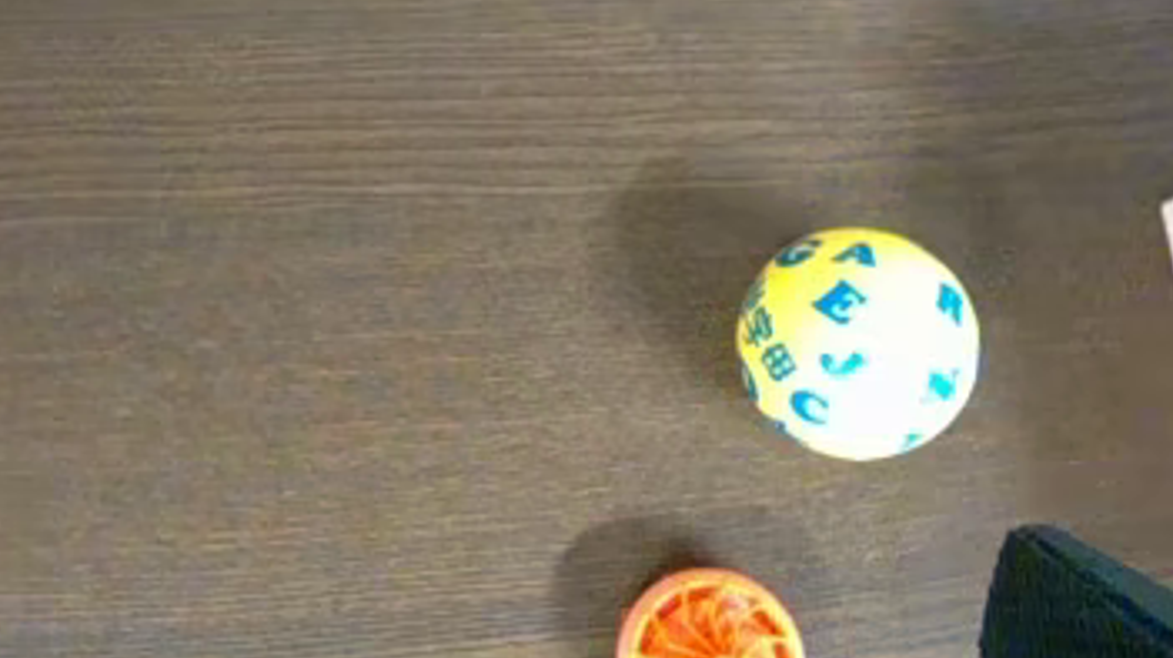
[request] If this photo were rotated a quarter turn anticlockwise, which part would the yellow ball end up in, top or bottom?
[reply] top
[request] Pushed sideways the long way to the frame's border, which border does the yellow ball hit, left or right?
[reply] left
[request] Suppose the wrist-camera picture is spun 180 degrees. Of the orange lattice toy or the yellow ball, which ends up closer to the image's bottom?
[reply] the yellow ball
